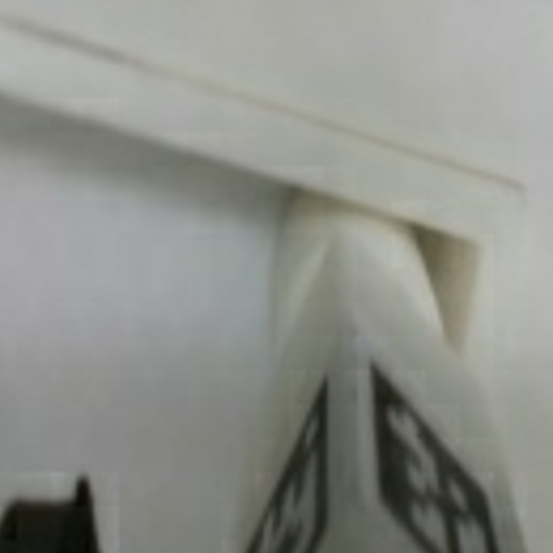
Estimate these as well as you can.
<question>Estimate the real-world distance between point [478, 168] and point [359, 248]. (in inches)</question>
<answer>0.9 inches.</answer>
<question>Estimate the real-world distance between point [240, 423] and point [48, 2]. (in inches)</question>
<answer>2.8 inches.</answer>
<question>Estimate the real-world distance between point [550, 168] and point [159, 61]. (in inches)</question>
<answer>2.8 inches.</answer>
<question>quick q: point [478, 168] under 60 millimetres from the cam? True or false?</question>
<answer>False.</answer>
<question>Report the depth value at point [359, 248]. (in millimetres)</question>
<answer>123 millimetres.</answer>
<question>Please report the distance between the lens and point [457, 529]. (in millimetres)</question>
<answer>78 millimetres.</answer>
